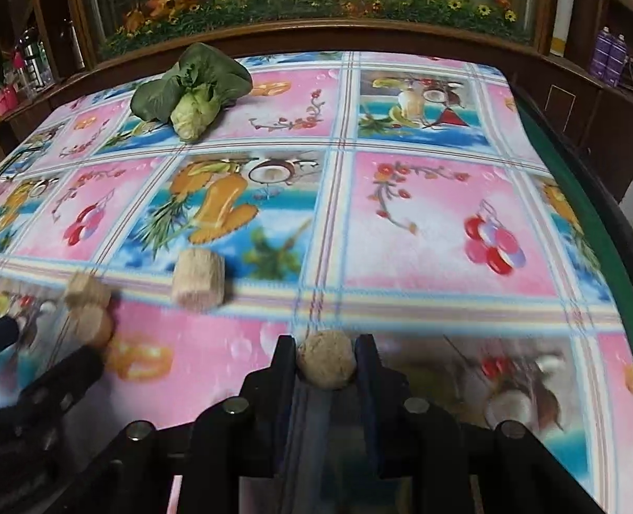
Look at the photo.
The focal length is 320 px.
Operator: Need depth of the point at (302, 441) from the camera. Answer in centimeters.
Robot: 10.9 cm or so.
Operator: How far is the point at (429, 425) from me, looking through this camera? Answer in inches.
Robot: Roughly 2.4 in from the viewpoint.
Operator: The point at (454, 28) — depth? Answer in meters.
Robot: Roughly 0.809 m.
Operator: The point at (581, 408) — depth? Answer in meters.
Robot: 0.100 m from the camera.
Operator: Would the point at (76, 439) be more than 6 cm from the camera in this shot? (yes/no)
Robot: yes
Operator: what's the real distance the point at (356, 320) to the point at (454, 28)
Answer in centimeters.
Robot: ~113.5 cm
